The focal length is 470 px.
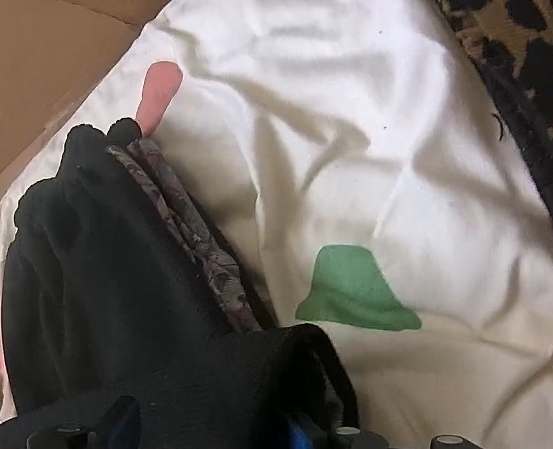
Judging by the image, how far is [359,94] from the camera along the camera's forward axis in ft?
0.702

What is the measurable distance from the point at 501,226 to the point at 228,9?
0.733 feet

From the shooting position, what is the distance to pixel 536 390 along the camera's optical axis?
0.425 feet

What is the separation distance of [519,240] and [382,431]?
0.083 m

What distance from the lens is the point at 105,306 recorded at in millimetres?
239

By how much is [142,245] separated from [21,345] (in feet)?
0.541

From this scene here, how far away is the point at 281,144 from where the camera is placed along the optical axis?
229mm

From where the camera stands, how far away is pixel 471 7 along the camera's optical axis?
0.119 m

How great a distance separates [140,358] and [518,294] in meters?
0.168

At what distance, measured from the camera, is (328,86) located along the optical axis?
0.227 m

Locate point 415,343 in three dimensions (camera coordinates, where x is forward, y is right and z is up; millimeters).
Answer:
(163, 51, -42)

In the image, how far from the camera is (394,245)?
0.592ft

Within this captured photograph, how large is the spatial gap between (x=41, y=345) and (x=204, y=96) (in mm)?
202

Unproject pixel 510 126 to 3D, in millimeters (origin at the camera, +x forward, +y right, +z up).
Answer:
(165, 91, 40)

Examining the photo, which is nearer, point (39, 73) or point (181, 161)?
point (181, 161)

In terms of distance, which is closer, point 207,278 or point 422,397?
point 422,397

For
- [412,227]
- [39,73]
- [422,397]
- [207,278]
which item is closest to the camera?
[422,397]

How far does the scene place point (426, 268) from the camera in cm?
17.0

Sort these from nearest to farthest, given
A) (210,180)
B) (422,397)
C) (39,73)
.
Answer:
(422,397)
(210,180)
(39,73)

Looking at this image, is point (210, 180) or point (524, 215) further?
point (210, 180)

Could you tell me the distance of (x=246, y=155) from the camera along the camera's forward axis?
0.235m

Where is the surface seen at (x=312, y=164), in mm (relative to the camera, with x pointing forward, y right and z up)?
(217, 17, 28)

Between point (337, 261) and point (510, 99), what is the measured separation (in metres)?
0.098
